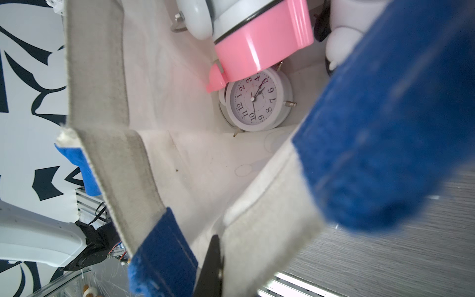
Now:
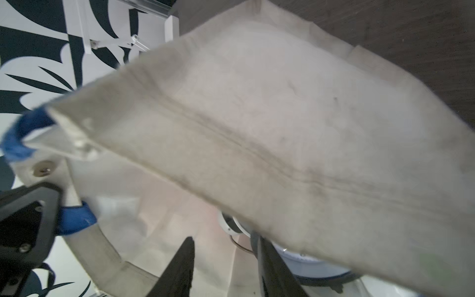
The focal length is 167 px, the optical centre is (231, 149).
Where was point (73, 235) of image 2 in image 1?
moved
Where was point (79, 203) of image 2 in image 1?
moved
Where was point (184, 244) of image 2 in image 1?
on the gripper
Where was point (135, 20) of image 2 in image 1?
out of view
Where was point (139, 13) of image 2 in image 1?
out of view
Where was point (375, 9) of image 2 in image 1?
out of view
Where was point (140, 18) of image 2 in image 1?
out of view
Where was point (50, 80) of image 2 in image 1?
out of view
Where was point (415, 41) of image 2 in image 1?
out of view
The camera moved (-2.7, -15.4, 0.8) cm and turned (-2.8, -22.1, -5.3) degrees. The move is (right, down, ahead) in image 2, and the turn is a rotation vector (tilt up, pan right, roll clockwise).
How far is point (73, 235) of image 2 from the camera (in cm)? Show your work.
In image 1: it moved, so can't triangulate
Depth by eye ≈ 16.6 cm
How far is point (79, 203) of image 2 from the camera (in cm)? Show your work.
In image 1: it moved, so can't triangulate
Depth by eye ≈ 15.5 cm
